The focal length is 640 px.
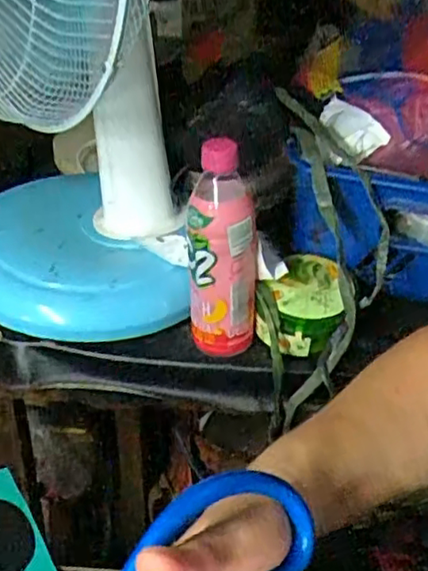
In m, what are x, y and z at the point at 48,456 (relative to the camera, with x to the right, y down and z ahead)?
(-0.269, 0.278, 1.018)

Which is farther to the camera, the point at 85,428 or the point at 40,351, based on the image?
the point at 85,428

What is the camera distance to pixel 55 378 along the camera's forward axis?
2.058 ft

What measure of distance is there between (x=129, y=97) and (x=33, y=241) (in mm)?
175

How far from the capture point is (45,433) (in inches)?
39.26

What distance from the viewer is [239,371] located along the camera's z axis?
0.630 meters

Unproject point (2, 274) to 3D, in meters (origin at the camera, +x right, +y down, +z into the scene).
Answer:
(-0.208, -0.010, 0.632)

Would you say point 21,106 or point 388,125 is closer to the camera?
point 21,106

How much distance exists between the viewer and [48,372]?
630 millimetres

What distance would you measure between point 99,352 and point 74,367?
2.9 cm

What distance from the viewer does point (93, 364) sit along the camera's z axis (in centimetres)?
63.3

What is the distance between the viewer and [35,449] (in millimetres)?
1012

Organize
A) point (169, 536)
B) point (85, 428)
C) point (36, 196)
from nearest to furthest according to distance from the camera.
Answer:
point (169, 536) < point (36, 196) < point (85, 428)

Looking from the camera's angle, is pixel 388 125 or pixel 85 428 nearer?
pixel 388 125

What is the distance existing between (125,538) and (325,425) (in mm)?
868

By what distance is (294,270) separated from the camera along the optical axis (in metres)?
0.637

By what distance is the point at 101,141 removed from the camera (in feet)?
2.219

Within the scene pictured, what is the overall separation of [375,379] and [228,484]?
0.165 meters

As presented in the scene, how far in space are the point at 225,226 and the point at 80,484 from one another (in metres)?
0.679

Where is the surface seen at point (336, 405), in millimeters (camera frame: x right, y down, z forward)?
(68, 67, 350)

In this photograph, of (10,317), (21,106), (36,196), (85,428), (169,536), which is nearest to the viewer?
(169,536)

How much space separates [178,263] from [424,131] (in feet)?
0.884

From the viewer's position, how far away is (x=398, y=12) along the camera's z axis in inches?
30.43
